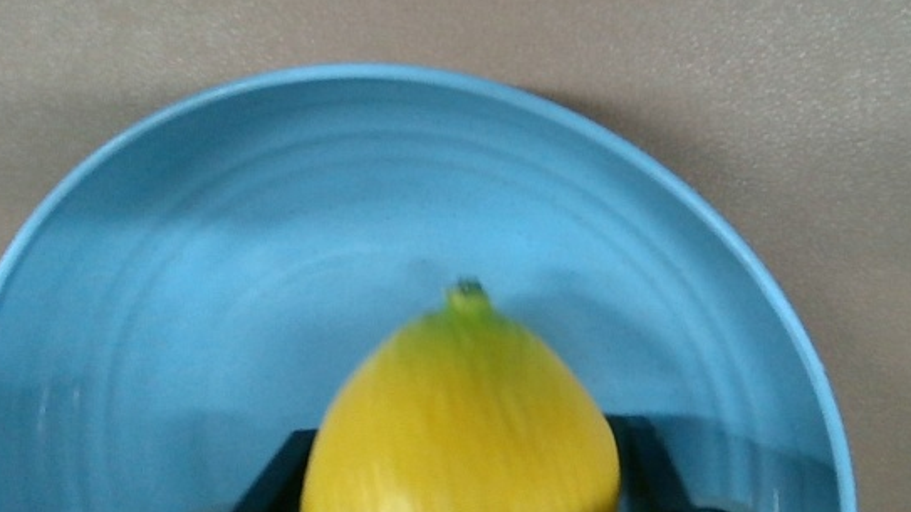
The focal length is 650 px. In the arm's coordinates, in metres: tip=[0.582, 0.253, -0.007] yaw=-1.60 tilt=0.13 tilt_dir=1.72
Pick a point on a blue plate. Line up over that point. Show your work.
Blue plate: pixel (182, 308)
Spot straight below the gripper: (476, 446)
Gap right in the picture ≈ -0.069 m
Gap up in the picture ≈ 0.037 m
Picture right, in the arm's axes = (cos(yaw), sin(yaw)) = (cos(-1.60), sin(-1.60)) = (-0.029, -1.000)
Picture up, in the arm's axes = (-sin(yaw), cos(yaw)) = (1.000, -0.029)
Move = gap right * picture right + gap up * picture up = -0.069 * (-0.029, -1.000) + 0.037 * (1.000, -0.029) = (0.039, 0.068) m
Target = tip + move = (0.582, 0.253) + (0.039, 0.068) = (0.621, 0.321) m
Length of the move = sqrt(0.039^2 + 0.068^2) = 0.078 m
Lined up before the move (within 0.02 m)? 0.078 >= 0.02, so no
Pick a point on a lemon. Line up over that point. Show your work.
Lemon: pixel (460, 485)
Spot straight below the gripper: (476, 446)
Gap right in the picture ≈ 0.009 m, ignoring height (the point only appears left of the landing spot because of the viewpoint)
Gap up in the picture ≈ 0.026 m, ignoring height (the point only appears below the landing spot because of the viewpoint)
Picture right, in the arm's axes = (cos(yaw), sin(yaw)) = (cos(-1.60), sin(-1.60)) = (-0.029, -1.000)
Picture up, in the arm's axes = (-sin(yaw), cos(yaw)) = (1.000, -0.029)
Move = gap right * picture right + gap up * picture up = 0.009 * (-0.029, -1.000) + 0.026 * (1.000, -0.029) = (0.026, -0.010) m
Target = tip + move = (0.582, 0.253) + (0.026, -0.010) = (0.608, 0.243) m
Length of the move = sqrt(0.026^2 + (-0.010)^2) = 0.028 m
Lined up before the move (within 0.02 m)? 0.028 >= 0.02, so no
